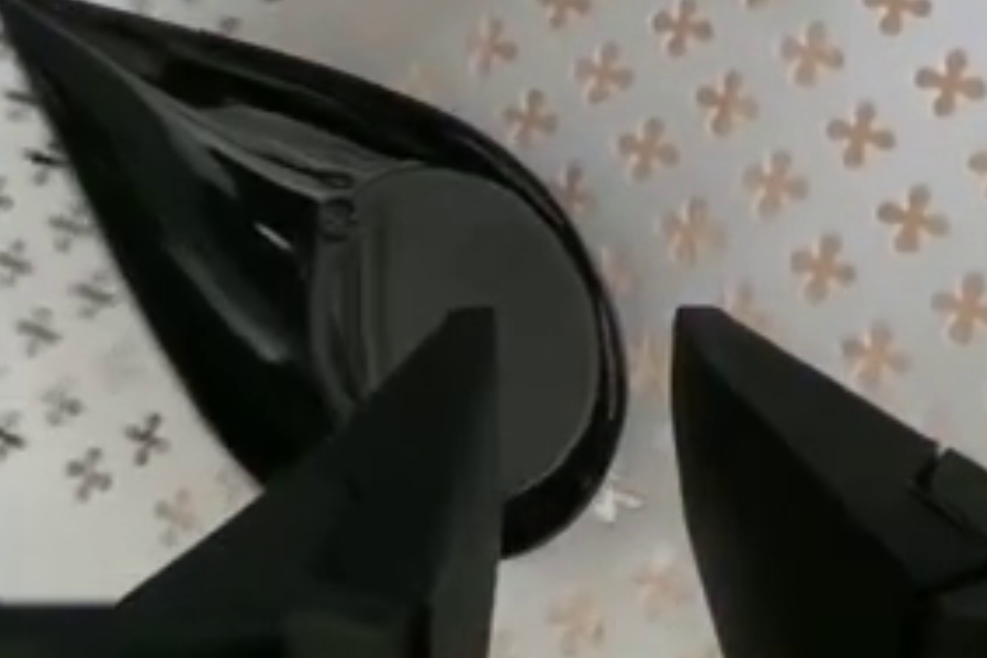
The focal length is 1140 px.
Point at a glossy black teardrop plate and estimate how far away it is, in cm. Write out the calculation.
Pixel: (316, 218)
Edges: (231, 449), (341, 70)
Size in pixels = √((341 - 231)² + (449 - 70)²) = 395 px
Actual size ≈ 4.9 cm
Distance from the camera = focal length × actual size / size in pixels = 1140 × 4.9 / 395 = 14.1 cm
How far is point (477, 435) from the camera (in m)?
0.080
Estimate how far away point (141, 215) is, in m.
0.143
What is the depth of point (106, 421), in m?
0.160
